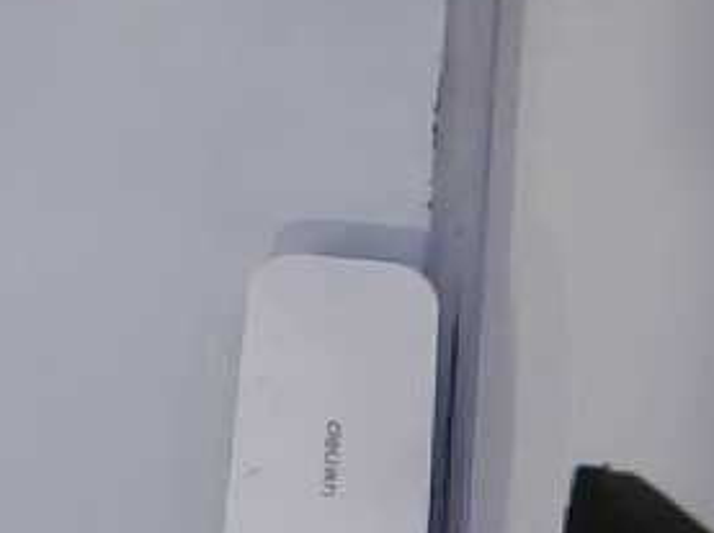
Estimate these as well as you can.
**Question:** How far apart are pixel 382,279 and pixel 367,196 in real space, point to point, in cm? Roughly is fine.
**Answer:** 4

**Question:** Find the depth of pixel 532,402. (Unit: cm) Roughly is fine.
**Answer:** 43

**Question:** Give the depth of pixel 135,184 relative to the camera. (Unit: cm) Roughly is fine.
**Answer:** 44

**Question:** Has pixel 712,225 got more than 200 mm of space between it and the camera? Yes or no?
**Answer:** Yes

